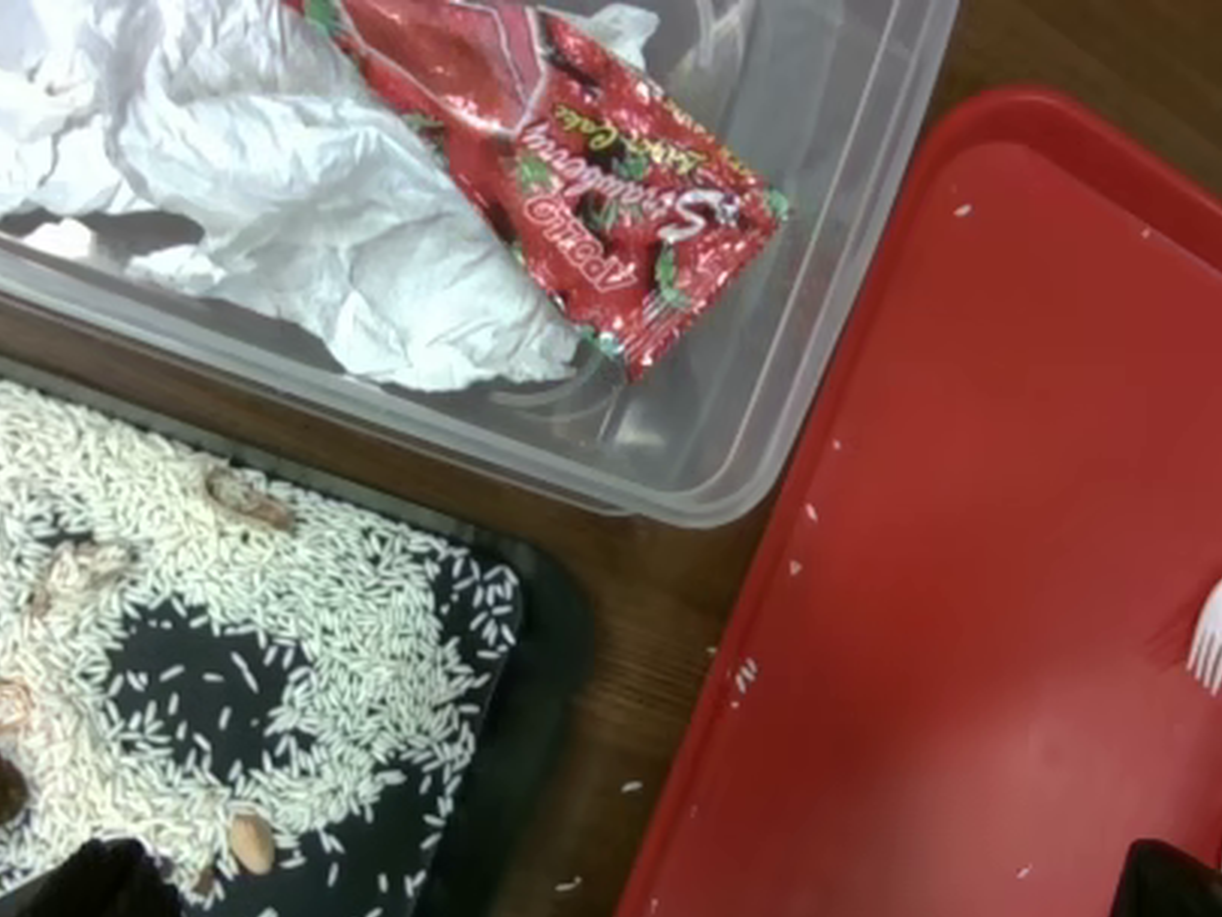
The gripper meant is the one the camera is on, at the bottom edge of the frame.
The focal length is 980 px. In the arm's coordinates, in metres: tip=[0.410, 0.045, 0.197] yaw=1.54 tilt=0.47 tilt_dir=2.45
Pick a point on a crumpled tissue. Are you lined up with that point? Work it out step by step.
Crumpled tissue: at (282, 152)
Where the gripper would land: (432, 599)
Gap right in the image ≈ -0.037 m
Gap up in the image ≈ 0.111 m
Image right, in the arm's axes = (cos(yaw), sin(yaw)) = (cos(1.54), sin(1.54)) = (0.031, 1.000)
Image up, in the arm's axes = (-sin(yaw), cos(yaw)) = (-1.000, 0.031)
Move = gap right * image right + gap up * image up = -0.037 * (0.031, 1.000) + 0.111 * (-1.000, 0.031) = (-0.112, -0.034) m
Target = tip + move = (0.410, 0.045) + (-0.112, -0.034) = (0.298, 0.011) m
Distance to move = sqrt((-0.112)^2 + (-0.034)^2) = 0.117 m
Lined up (within 0.02 m)? 0.117 >= 0.02, so no
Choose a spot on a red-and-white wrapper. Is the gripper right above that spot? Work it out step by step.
Red-and-white wrapper: at (580, 152)
Where the gripper would land: (432, 599)
Gap right in the image ≈ 0.030 m
Gap up in the image ≈ 0.115 m
Image right, in the arm's axes = (cos(yaw), sin(yaw)) = (cos(1.54), sin(1.54)) = (0.031, 1.000)
Image up, in the arm's axes = (-sin(yaw), cos(yaw)) = (-1.000, 0.031)
Move = gap right * image right + gap up * image up = 0.030 * (0.031, 1.000) + 0.115 * (-1.000, 0.031) = (-0.114, 0.034) m
Target = tip + move = (0.410, 0.045) + (-0.114, 0.034) = (0.296, 0.079) m
Distance to move = sqrt((-0.114)^2 + 0.034^2) = 0.119 m
Lined up (within 0.02 m)? 0.119 >= 0.02, so no
